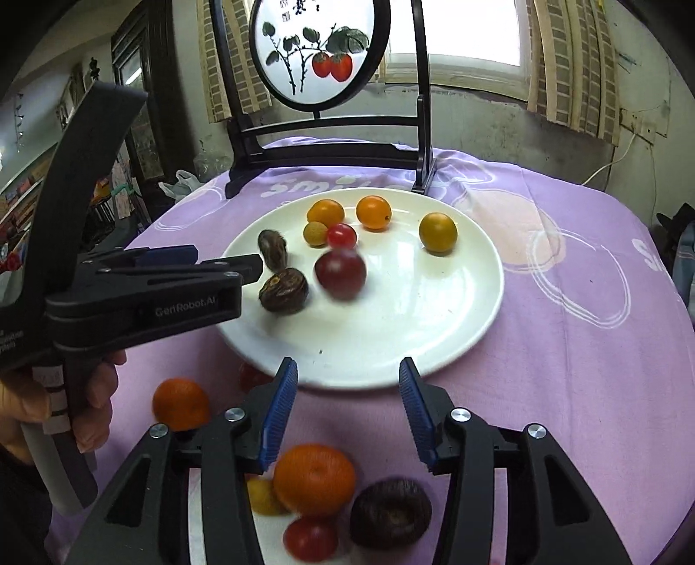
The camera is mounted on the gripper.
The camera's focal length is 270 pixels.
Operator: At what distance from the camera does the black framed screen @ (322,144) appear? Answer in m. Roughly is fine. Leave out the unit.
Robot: 0.39
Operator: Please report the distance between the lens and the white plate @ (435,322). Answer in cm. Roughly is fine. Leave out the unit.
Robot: 20
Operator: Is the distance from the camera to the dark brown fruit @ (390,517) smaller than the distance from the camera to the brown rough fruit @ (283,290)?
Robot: Yes
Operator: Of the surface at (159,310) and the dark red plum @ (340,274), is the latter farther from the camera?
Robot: Yes
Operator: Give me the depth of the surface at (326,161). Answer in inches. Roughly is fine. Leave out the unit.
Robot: 16
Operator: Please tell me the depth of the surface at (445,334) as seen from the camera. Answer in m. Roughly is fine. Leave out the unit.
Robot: 0.19
